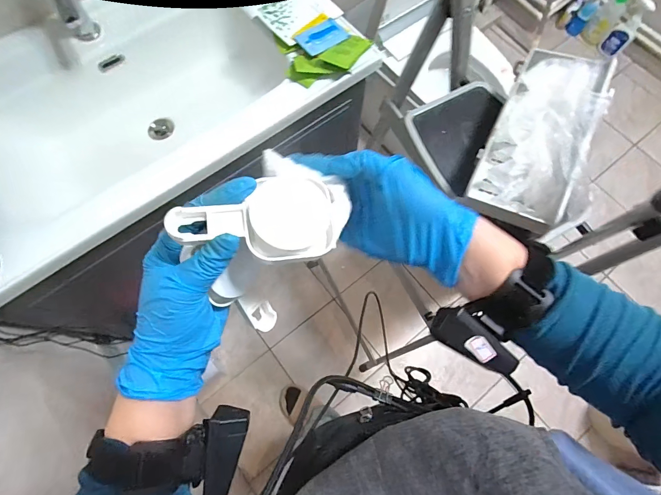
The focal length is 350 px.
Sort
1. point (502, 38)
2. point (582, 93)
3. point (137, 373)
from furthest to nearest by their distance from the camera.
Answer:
1. point (502, 38)
2. point (582, 93)
3. point (137, 373)

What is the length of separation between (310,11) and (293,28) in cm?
5.3

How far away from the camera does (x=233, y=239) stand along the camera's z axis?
23.4 centimetres

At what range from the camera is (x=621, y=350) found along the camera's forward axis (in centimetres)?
25.5

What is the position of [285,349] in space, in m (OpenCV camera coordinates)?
(-0.169, 0.385, 1.324)

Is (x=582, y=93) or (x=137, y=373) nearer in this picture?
(x=137, y=373)

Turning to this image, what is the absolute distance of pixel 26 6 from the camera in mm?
705

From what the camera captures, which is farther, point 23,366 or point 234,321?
point 234,321

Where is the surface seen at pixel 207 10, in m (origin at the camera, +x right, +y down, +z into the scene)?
(-0.283, -0.543, 0.805)

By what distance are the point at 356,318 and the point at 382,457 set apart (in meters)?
1.012

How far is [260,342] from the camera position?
132.5cm

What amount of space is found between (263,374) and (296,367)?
126 millimetres

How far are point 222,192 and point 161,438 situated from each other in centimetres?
18.2

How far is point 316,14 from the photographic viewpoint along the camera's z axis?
2.423 ft

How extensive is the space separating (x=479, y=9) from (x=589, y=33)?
48.7 centimetres

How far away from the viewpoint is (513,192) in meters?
0.508

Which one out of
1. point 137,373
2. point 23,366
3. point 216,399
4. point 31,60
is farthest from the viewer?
point 216,399

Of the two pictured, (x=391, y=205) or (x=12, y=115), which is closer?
(x=391, y=205)

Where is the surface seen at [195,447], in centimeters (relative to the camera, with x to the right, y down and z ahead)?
(-10.5, 15.5, 27.2)

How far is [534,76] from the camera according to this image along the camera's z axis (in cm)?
56.2

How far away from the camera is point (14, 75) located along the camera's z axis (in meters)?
0.713

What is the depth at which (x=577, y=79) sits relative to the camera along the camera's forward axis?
51.3 cm

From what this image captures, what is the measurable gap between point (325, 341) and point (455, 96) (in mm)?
991
